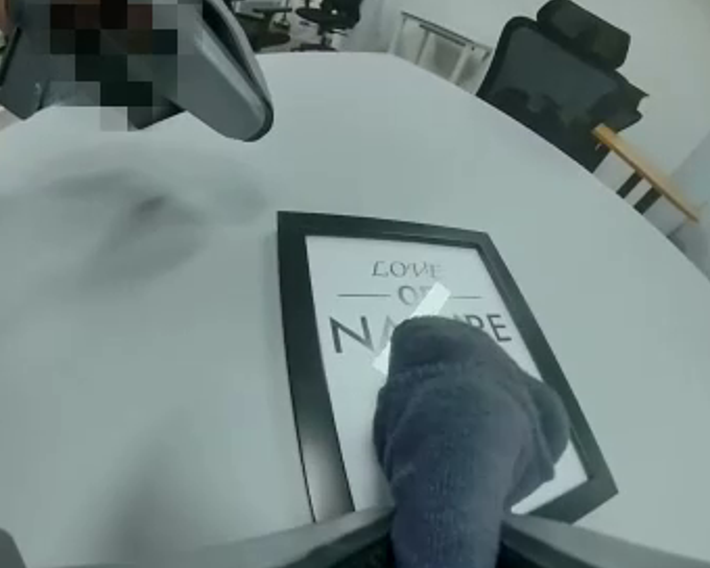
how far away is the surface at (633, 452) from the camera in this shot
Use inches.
Estimated at 6 inches.
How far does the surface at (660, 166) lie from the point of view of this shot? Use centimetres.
I'd say 217 centimetres.
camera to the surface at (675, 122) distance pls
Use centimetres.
Close to 195 centimetres.
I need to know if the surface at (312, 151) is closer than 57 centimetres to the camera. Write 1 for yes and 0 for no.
1
